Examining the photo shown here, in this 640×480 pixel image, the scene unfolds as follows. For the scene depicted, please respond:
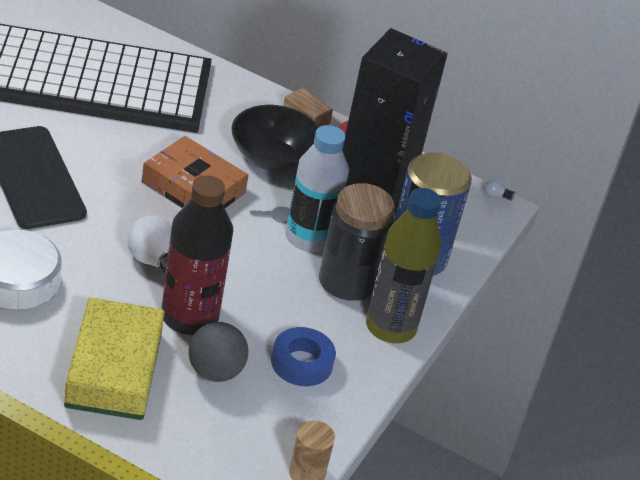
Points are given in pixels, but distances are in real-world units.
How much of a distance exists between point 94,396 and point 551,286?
103.2cm

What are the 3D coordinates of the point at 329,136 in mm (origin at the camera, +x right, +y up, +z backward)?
(10, 104, -1581)

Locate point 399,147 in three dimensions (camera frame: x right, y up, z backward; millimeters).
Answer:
(83, 96, -1637)

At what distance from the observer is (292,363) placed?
1.51 meters

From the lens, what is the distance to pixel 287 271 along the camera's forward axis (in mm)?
1628

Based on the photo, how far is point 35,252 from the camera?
5.054 feet

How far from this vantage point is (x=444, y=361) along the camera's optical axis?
98.36 inches

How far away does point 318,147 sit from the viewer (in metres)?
1.58

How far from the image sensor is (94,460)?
1.26 metres

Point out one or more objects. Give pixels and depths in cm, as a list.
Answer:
- key (275, 214): 168.6 cm

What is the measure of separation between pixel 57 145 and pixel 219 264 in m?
0.33

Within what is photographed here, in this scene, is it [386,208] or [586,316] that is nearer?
[386,208]

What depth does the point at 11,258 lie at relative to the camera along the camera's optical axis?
152.9 cm

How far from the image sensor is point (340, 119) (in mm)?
1832

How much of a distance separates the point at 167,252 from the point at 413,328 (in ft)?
0.84

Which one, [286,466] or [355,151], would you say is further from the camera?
[355,151]

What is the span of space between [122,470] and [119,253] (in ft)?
1.28
